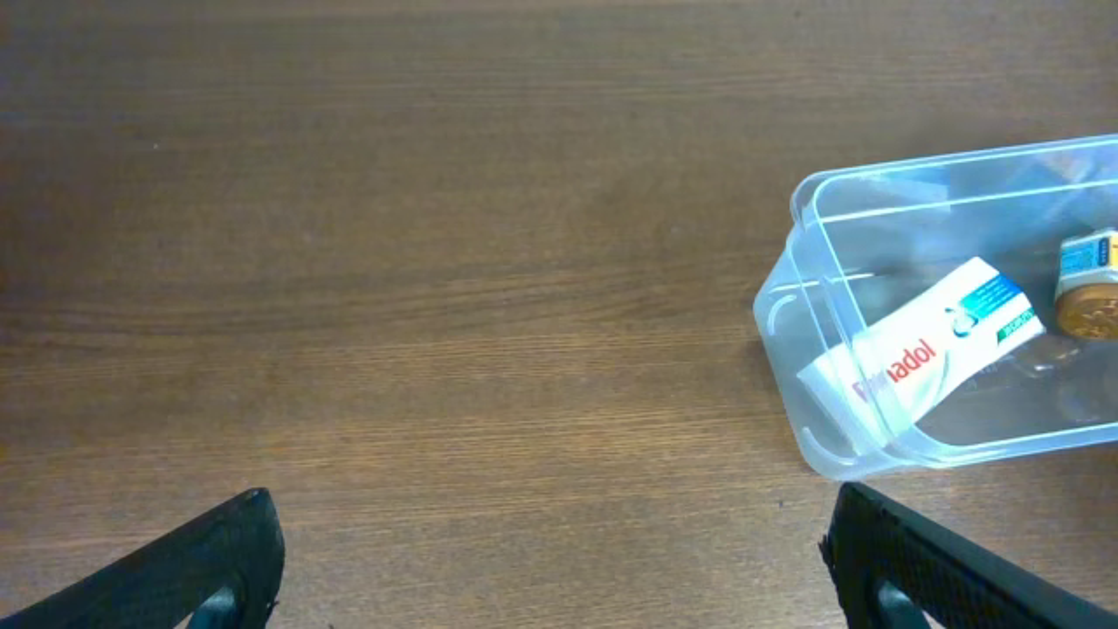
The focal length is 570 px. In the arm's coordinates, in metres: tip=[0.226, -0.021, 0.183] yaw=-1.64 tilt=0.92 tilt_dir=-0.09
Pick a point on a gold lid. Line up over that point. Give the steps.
Gold lid: at (1089, 303)
Going straight down, the gripper lands at: (547, 568)
Gap right in the image ≈ 0.299 m
Gap up in the image ≈ 0.135 m
Image right, in the arm's axes = (cos(yaw), sin(yaw)) = (cos(-1.64), sin(-1.64)) = (-0.069, -0.998)
Image up, in the arm's axes = (-sin(yaw), cos(yaw)) = (0.998, -0.069)
Move = gap right × image right + gap up × image up = 0.299 × (-0.069, -0.998) + 0.135 × (0.998, -0.069) = (0.114, -0.308) m
Target = tip + move = (0.226, -0.021) + (0.114, -0.308) = (0.340, -0.329) m
Distance to move = √(0.114² + (-0.308)²) = 0.328 m
Already lined up (within 0.02 m)? 0.328 ≥ 0.02, so no
